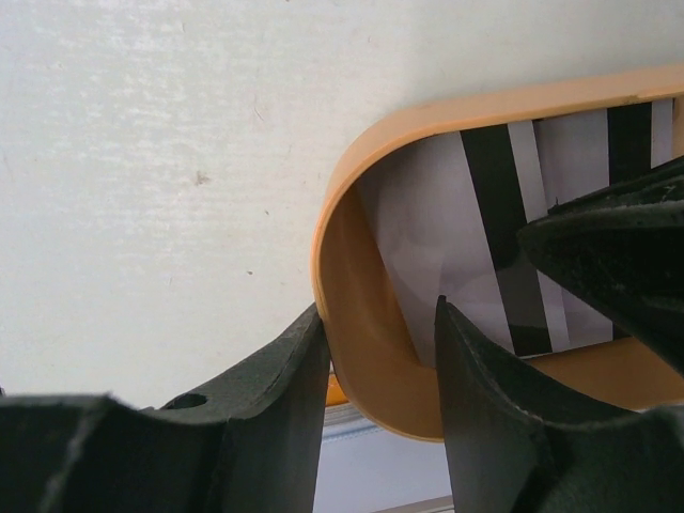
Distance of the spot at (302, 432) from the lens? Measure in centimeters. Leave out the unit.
9.1
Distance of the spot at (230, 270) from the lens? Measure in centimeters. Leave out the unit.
16.9
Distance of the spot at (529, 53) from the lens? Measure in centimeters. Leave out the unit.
13.4
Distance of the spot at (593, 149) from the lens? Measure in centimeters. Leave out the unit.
13.9
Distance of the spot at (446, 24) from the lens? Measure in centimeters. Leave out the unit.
13.2
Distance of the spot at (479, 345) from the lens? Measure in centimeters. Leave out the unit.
9.9
